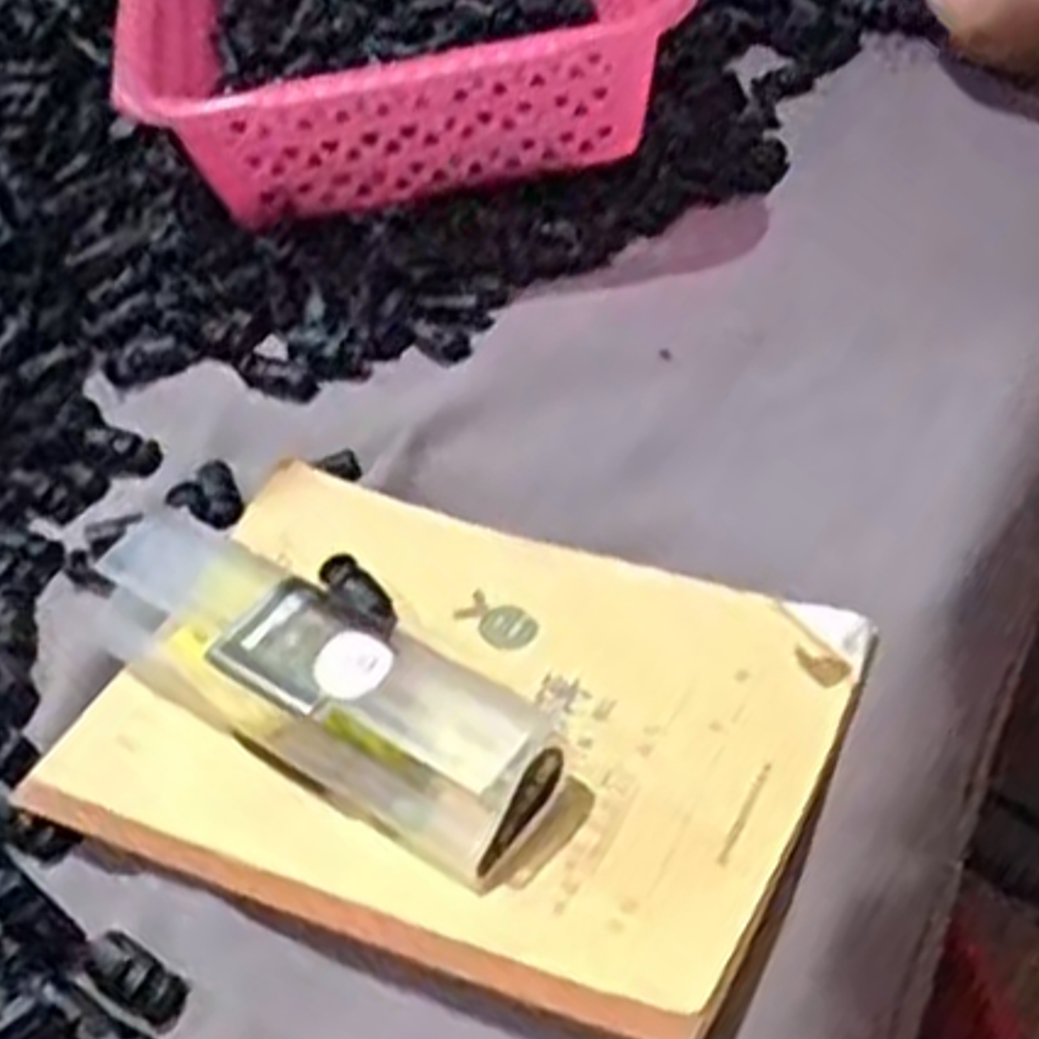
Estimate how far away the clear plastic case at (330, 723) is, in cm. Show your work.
Endpoints: (107, 551), (536, 821)
Physical size ~ 14.5 cm
Apparent size = sqrt((536 - 107)**2 + (821 - 551)**2) = 507 px
Focal length ~ 1630 px
Depth = focal length * physical size / apparent size = 1630 * 14.5 / 507 = 46.6 cm
